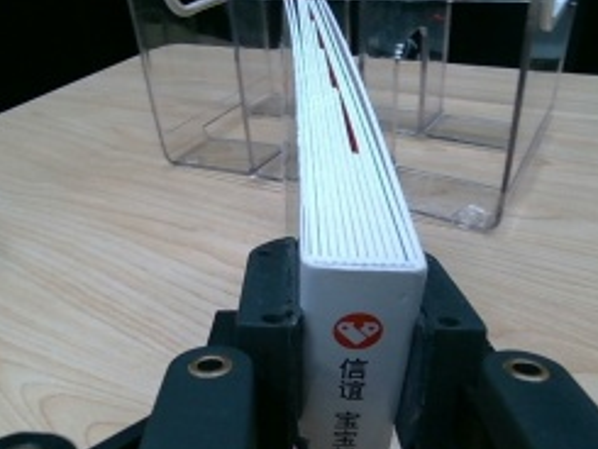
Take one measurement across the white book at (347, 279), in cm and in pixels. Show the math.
Physical size ≈ 1.7 cm
Endpoints: (302, 280), (424, 279)
Apparent size = √((424 − 302)² + (280 − 279)²) = 122 px
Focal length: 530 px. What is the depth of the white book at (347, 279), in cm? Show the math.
Depth = focal length × physical size / apparent size = 530 × 1.7 / 122 = 7.4 cm
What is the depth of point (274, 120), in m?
0.355
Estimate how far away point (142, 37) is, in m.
0.341
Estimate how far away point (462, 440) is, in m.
0.078
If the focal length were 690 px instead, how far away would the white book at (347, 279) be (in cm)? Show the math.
Depth = focal length × physical size / apparent size = 690 × 1.7 / 122 = 9.6 cm
